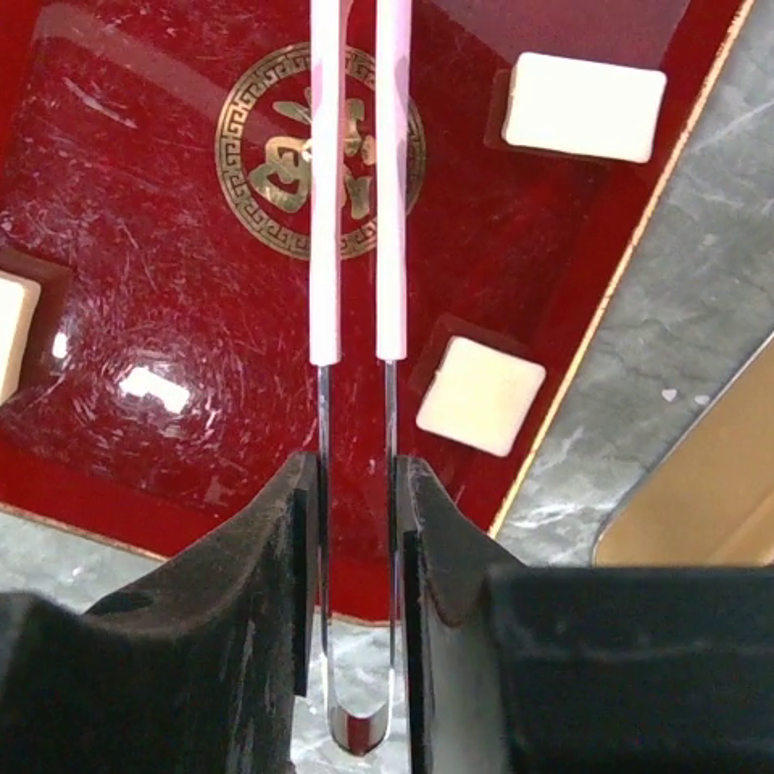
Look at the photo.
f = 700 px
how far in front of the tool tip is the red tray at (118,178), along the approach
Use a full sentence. Ignoring sideways offset, the red tray at (118,178) is ahead of the fingertips along the gripper's axis by 7.9 centimetres.
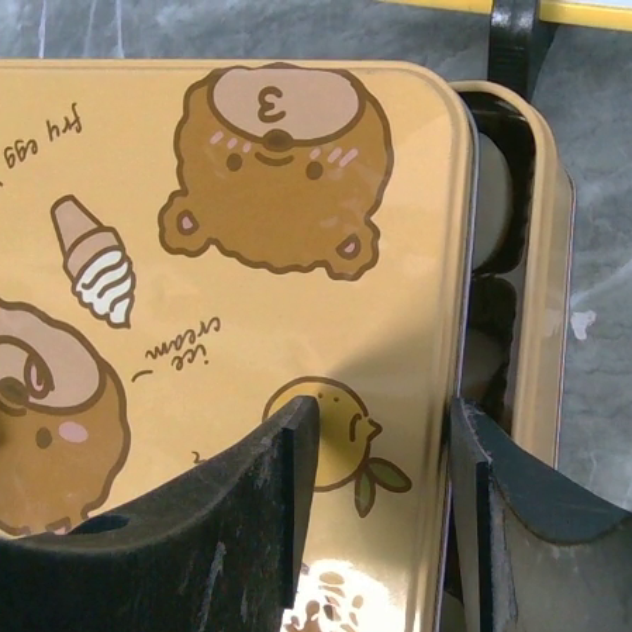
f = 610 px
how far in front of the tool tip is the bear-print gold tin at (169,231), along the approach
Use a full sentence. Ignoring sideways offset, the bear-print gold tin at (169,231) is ahead of the fingertips along the gripper's axis by 4.2 centimetres.
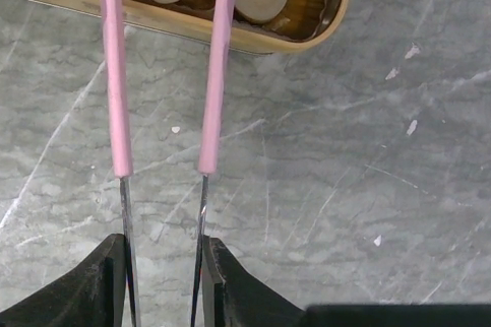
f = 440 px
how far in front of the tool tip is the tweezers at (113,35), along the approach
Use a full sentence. Ignoring sideways offset, the tweezers at (113,35) is ahead of the fingertips along the gripper's axis by 3.6 centimetres.
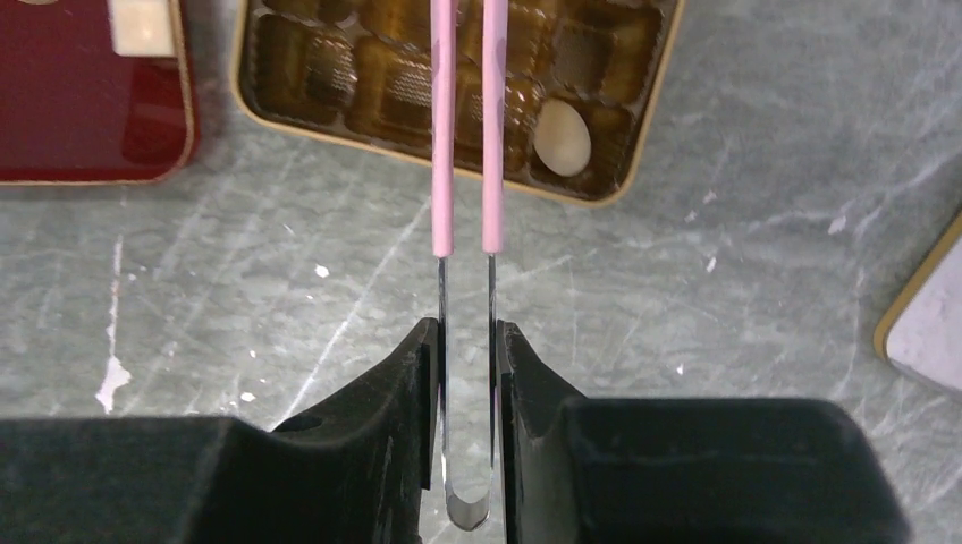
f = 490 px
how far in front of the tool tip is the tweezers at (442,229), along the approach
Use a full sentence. Ignoring sideways offset, the tweezers at (442,229) is ahead of the fingertips along the gripper's axis by 1.3 centimetres.
